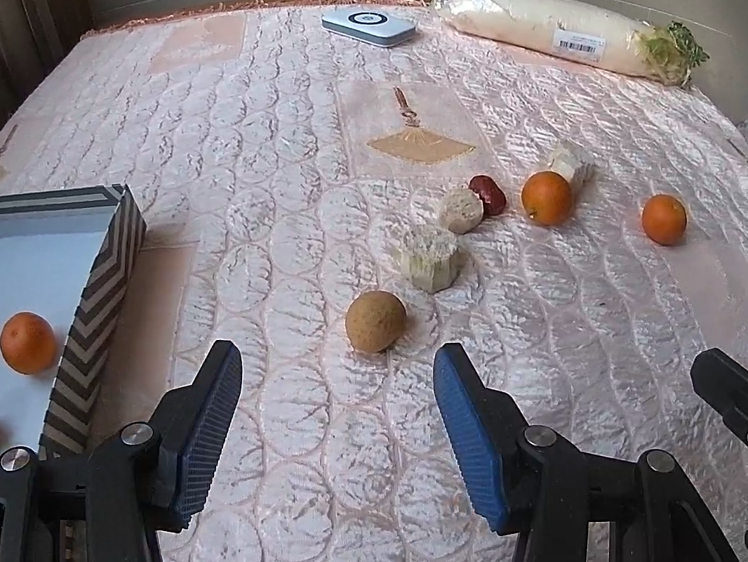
Q: Filling the blank in 'the brown longan is to the ___ of the wrapped white radish', which word makes it true, left or right?
A: left
Q: From the camera's view, which way should the wrapped white radish be slid if it is meant to get closer to the brown longan sideways: left or right?
A: left
